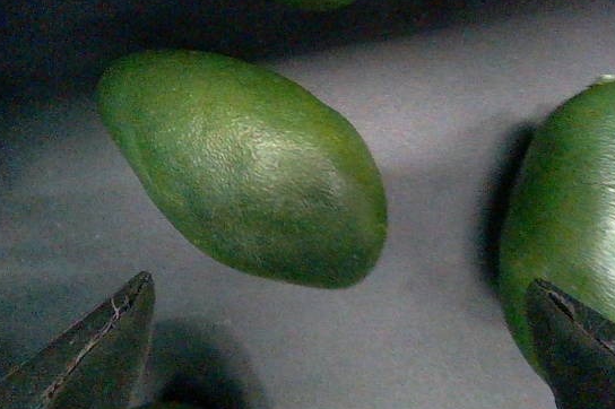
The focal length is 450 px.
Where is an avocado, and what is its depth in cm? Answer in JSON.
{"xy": [247, 167], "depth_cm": 11.1}
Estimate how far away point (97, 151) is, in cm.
17.1
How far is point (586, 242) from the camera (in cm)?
12.1
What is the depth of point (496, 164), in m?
0.163
